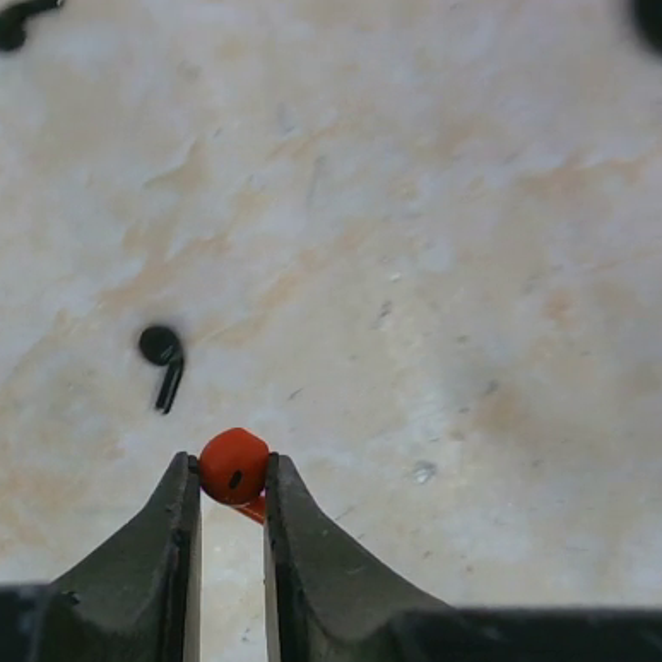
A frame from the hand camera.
Right now, the black earbud at (161, 348) is 102 millimetres from the gripper tips.
